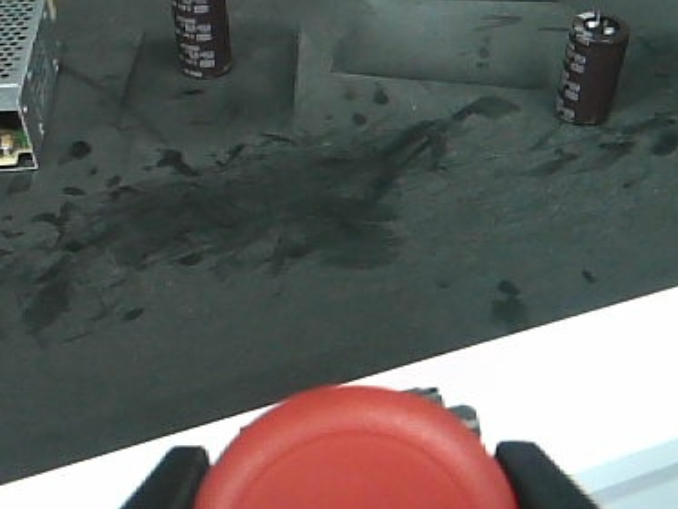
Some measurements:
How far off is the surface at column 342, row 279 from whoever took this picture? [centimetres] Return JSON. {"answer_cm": 39.6}
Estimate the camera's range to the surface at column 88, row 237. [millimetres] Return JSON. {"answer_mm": 418}
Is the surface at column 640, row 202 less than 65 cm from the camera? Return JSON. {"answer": true}
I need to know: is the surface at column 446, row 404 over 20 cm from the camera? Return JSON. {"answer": true}
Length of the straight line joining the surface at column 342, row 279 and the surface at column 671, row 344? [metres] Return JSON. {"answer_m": 0.139}
